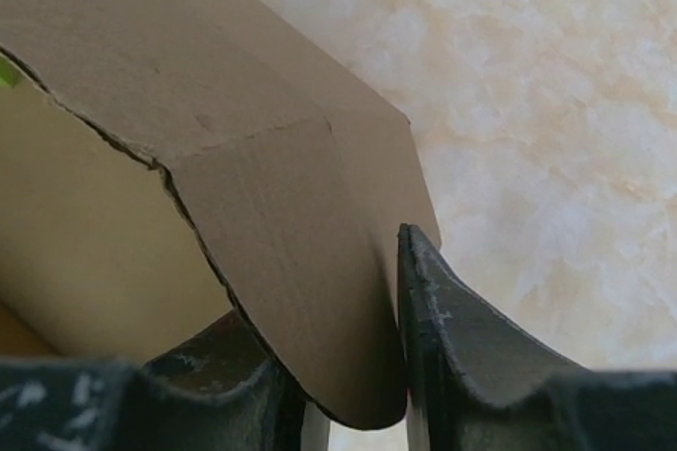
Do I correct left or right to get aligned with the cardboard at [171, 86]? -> left
